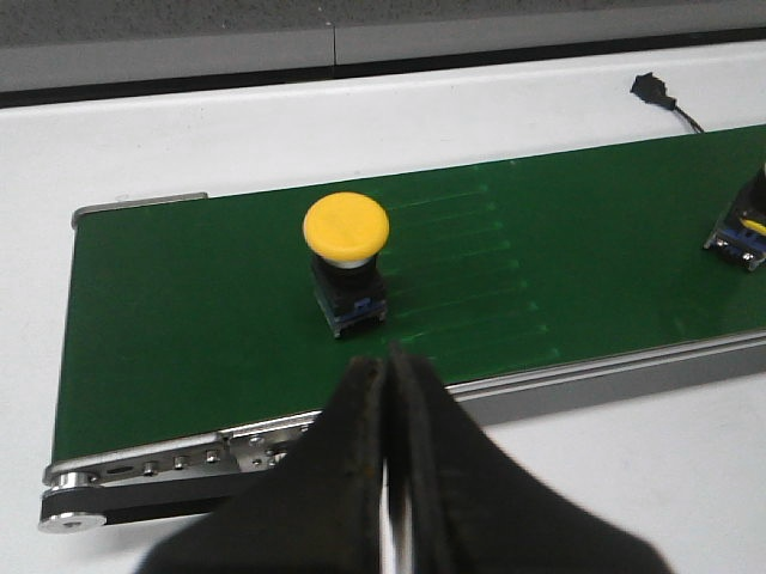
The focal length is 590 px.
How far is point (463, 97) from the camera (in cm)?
52.6
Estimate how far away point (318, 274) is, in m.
0.286
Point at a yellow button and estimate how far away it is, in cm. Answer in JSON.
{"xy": [345, 229], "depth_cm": 25.2}
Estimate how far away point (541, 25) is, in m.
0.534
